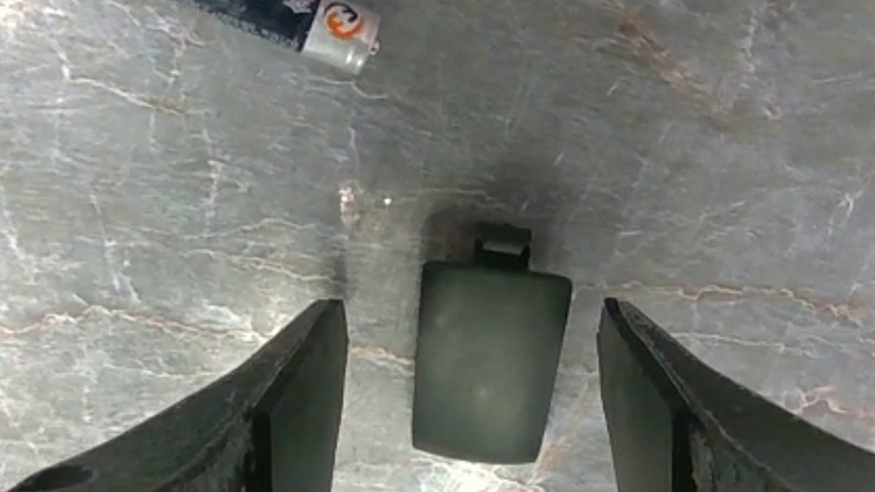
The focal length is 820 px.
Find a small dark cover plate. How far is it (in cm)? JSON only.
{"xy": [490, 356], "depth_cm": 15.6}
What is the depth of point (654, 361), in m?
0.110
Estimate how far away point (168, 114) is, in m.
0.132
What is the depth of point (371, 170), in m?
0.142
